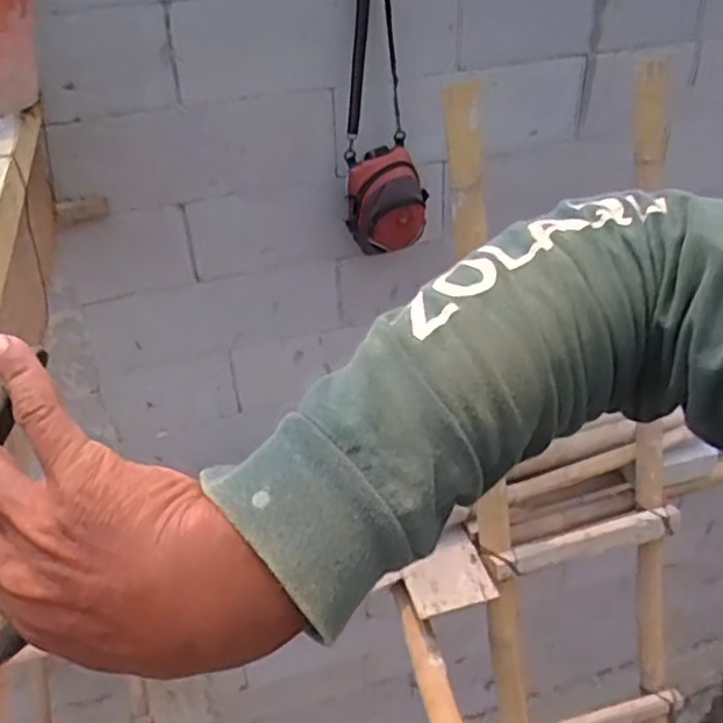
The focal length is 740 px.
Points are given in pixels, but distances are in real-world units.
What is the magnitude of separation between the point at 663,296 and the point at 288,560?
173 millimetres

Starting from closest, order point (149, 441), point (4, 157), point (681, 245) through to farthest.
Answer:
point (681, 245)
point (4, 157)
point (149, 441)

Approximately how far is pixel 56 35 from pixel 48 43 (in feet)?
0.075

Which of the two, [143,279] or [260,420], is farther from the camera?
[260,420]

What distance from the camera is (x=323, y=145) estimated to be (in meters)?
1.594

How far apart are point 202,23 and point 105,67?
0.699 feet

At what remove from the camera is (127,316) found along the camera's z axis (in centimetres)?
174.6

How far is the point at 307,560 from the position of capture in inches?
9.69

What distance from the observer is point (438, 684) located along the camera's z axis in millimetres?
1495

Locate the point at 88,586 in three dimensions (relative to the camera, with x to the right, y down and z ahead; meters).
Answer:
(-0.092, 0.076, 0.251)

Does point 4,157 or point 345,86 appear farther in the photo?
point 345,86

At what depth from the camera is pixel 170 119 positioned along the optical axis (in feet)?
4.854

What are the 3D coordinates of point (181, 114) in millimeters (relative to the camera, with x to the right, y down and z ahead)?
(-370, -508, 1487)

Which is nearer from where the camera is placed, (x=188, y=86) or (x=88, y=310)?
(x=188, y=86)

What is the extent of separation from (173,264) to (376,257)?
489 millimetres

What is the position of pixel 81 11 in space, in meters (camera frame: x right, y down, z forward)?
(-0.528, -0.662, 1.352)

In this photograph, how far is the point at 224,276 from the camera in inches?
69.79

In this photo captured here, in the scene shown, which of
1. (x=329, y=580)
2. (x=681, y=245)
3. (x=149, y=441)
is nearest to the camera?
(x=329, y=580)

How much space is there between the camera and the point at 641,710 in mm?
1909

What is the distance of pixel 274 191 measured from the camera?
1657 millimetres

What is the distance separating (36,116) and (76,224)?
354 mm

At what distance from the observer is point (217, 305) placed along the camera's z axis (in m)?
1.814

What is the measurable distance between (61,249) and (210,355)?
17.96 inches
